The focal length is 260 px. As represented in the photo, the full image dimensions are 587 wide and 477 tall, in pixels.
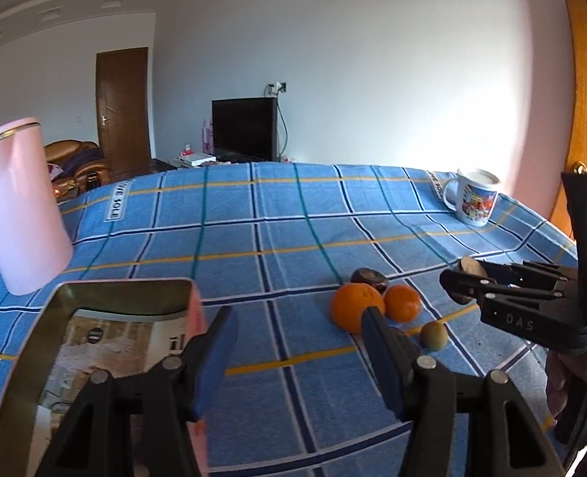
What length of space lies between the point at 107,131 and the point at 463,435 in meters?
4.573

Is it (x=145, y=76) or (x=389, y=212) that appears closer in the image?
(x=389, y=212)

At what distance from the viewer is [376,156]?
1.315 metres

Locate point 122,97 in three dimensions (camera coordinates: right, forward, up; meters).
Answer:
(-2.673, 2.995, 2.212)

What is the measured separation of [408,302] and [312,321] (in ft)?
0.285

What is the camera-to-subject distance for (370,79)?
115.8 centimetres

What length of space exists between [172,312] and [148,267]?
0.092 metres

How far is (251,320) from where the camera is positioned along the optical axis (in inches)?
8.67

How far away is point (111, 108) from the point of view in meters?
2.944

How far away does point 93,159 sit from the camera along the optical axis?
2405 millimetres

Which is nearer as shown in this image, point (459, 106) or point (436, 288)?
point (436, 288)

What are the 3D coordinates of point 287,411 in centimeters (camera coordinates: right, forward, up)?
(-0.5, 14.7, -11.4)

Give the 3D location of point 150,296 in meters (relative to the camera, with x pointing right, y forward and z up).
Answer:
(-0.124, 0.197, -0.049)

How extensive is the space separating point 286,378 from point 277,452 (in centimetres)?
5.8

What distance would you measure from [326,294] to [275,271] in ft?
0.206

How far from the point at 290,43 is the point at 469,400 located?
1.901m

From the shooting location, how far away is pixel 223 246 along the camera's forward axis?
32.4 cm

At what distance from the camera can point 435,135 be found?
104.8 cm

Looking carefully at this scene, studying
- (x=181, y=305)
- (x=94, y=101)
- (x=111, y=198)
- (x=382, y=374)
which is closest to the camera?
(x=382, y=374)

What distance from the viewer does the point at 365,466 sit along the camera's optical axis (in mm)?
109

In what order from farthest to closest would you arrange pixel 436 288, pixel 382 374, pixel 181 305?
pixel 436 288 > pixel 181 305 > pixel 382 374

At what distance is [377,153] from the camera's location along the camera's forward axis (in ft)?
4.285
